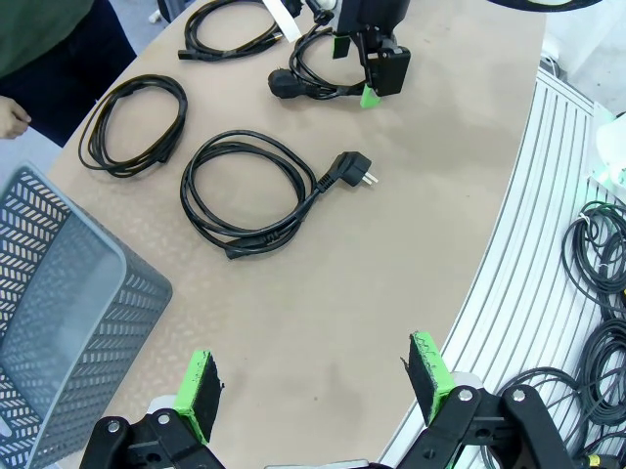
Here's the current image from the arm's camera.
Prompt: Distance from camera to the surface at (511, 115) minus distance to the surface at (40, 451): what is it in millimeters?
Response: ~216 mm

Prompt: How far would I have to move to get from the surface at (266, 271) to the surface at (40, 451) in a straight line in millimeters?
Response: ~326 mm

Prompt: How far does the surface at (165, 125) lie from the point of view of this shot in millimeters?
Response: ~444 mm

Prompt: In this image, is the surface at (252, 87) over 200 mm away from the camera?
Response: yes

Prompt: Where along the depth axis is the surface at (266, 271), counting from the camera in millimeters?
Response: ~391 mm

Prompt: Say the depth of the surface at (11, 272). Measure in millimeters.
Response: ~344 mm

